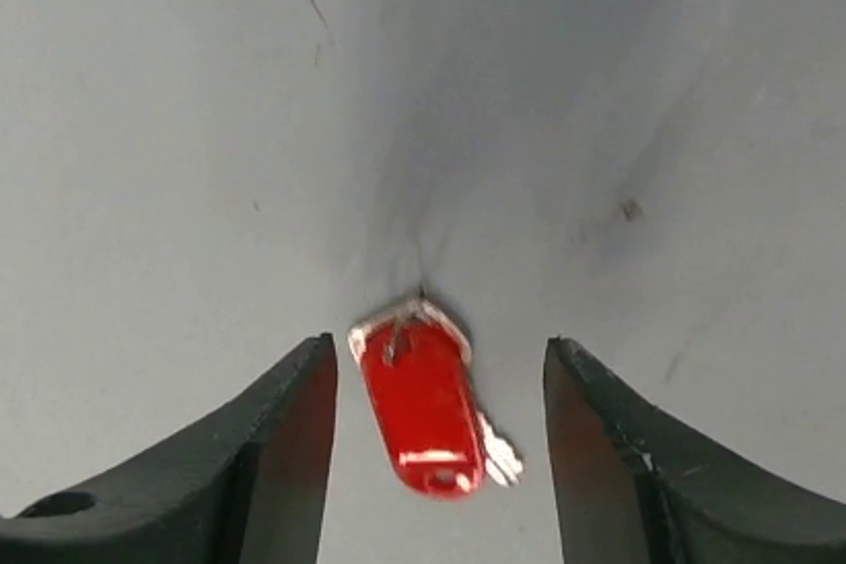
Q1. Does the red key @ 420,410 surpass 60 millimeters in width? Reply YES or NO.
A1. NO.

